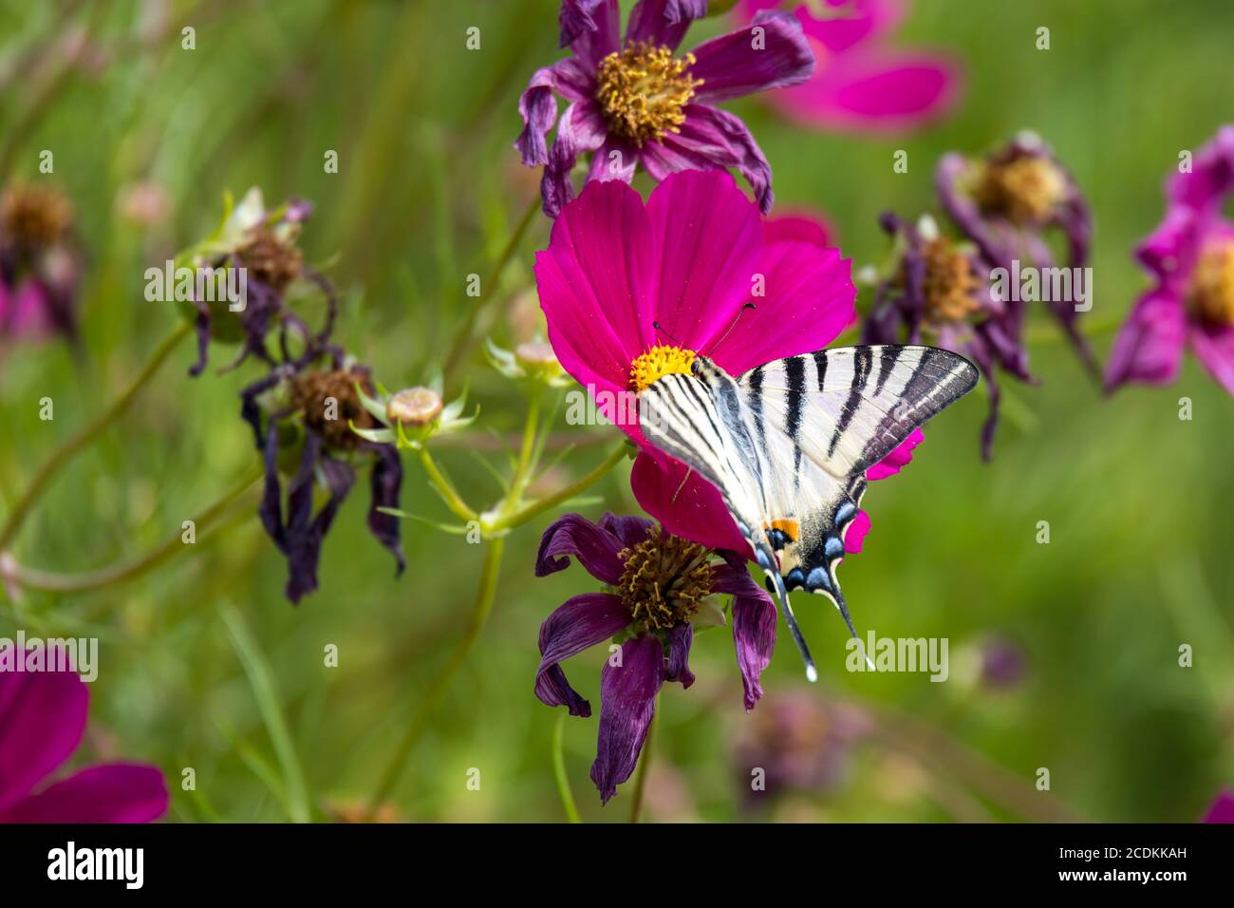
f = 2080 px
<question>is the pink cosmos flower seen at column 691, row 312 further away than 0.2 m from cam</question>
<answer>Yes</answer>
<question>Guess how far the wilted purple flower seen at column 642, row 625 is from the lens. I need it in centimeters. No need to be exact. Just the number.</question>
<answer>30</answer>
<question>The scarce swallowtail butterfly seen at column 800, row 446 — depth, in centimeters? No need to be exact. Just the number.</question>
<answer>31</answer>
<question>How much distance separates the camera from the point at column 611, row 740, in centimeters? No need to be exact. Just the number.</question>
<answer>29</answer>
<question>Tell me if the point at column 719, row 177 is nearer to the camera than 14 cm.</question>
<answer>No</answer>
